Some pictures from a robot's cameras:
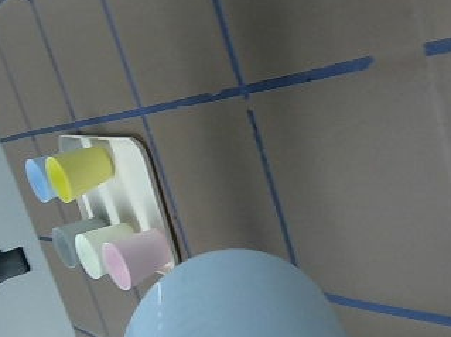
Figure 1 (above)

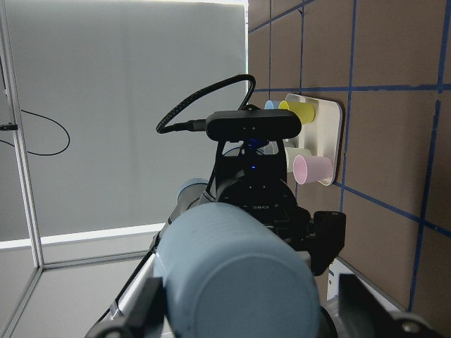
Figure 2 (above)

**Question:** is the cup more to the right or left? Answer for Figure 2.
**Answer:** Right

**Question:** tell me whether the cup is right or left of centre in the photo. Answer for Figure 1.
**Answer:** Left

